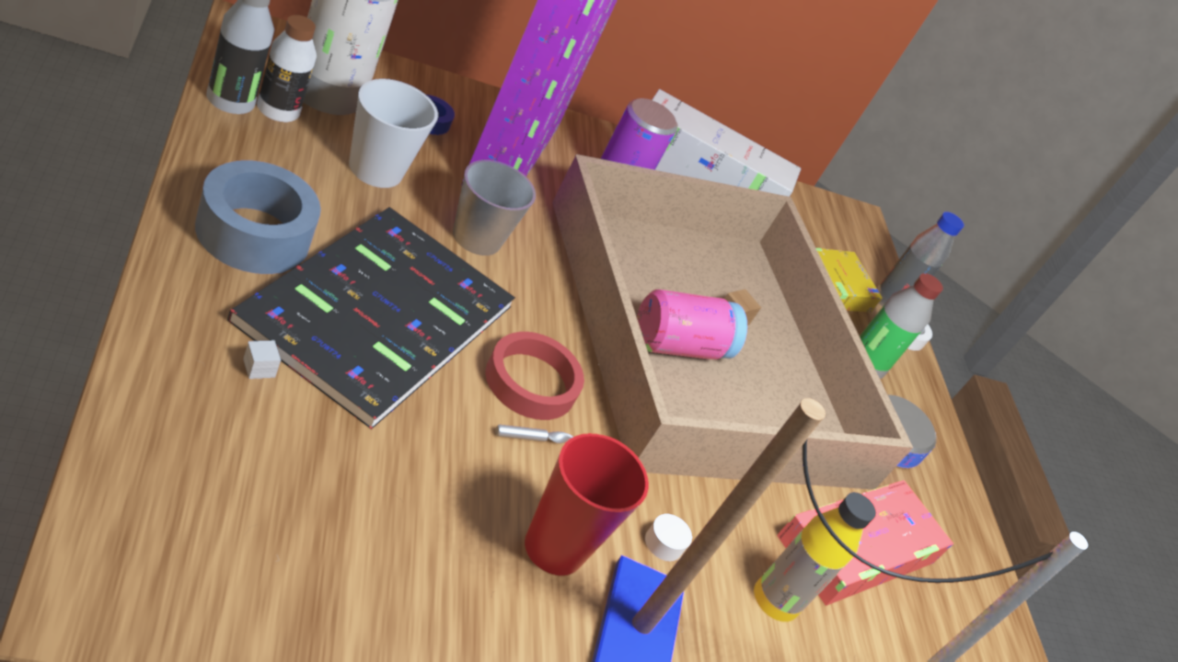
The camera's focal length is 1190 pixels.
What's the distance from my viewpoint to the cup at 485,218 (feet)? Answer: approximately 4.1 ft
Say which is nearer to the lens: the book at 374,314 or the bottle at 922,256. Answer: the book
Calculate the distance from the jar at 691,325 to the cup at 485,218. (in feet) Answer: approximately 0.8 ft
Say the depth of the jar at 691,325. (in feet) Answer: approximately 4.1 ft
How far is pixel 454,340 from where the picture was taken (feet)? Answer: approximately 3.8 ft
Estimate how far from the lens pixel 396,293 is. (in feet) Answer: approximately 3.9 ft
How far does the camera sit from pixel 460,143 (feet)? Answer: approximately 4.7 ft
